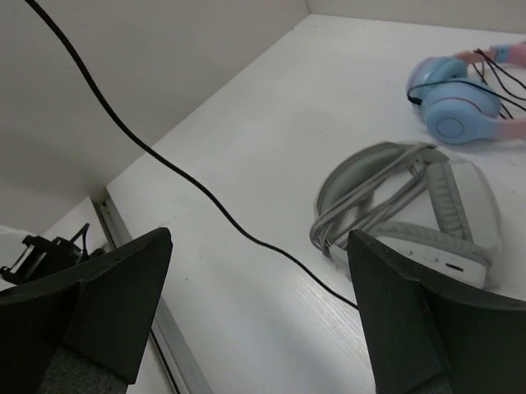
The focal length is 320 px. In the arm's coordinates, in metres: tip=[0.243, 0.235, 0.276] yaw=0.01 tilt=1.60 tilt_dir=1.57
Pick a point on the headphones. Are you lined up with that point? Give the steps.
Headphones: at (459, 250)
Spot straight below the gripper: (367, 368)
Offset right in the image ≈ 0.108 m
Offset up in the image ≈ 0.064 m
Image right, in the arm's axes = (cos(yaw), sin(yaw)) = (cos(0.01), sin(0.01)) = (1.000, 0.010)
Image up, in the arm's axes = (-sin(yaw), cos(yaw)) = (-0.010, 1.000)
Move = offset right · image right + offset up · image up = 0.108 · (1.000, 0.010) + 0.064 · (-0.010, 1.000) = (0.107, 0.065) m
New position = tip + move = (0.243, 0.235) + (0.107, 0.065) = (0.350, 0.300) m
Distance to move = √(0.107² + 0.065²) = 0.125 m
Lined up (within 0.02 m)? 0.125 ≥ 0.02, so no
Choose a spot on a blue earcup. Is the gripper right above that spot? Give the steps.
Blue earcup: at (459, 111)
Spot straight below the gripper: (367, 368)
Offset right in the image ≈ 0.174 m
Offset up in the image ≈ 0.251 m
Image right, in the arm's axes = (cos(yaw), sin(yaw)) = (cos(0.01), sin(0.01)) = (1.000, 0.010)
Image up, in the arm's axes = (-sin(yaw), cos(yaw)) = (-0.010, 1.000)
Move = offset right · image right + offset up · image up = 0.174 · (1.000, 0.010) + 0.251 · (-0.010, 1.000) = (0.171, 0.253) m
New position = tip + move = (0.243, 0.235) + (0.171, 0.253) = (0.414, 0.488) m
Distance to move = √(0.171² + 0.253²) = 0.305 m
Lined up (within 0.02 m)? 0.305 ≥ 0.02, so no
